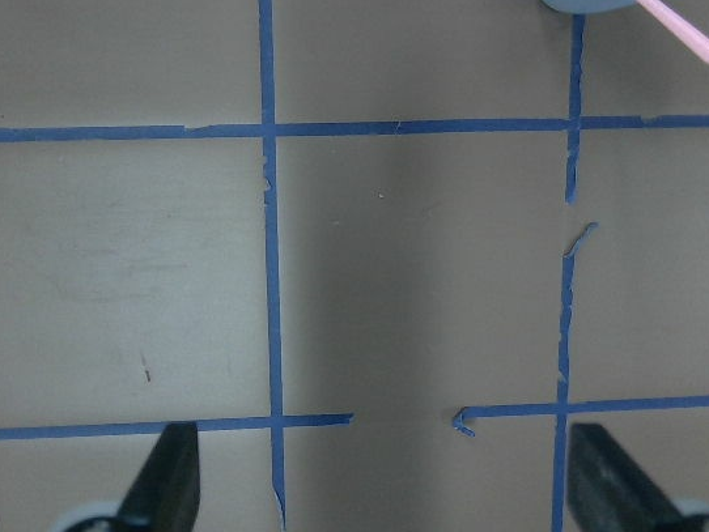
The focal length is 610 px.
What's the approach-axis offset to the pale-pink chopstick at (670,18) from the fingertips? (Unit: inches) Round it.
About 7 in along the axis.
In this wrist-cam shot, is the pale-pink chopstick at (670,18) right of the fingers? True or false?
true
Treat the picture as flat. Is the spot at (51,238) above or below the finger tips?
The spot at (51,238) appears above the finger tips in the picture.
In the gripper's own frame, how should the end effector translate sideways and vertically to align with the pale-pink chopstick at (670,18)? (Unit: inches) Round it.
Move the gripper 7 in to the right and 6 in up.
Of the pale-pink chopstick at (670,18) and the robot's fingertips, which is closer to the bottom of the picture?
The robot's fingertips are nearer the bottom of the picture than the pale-pink chopstick at (670,18).
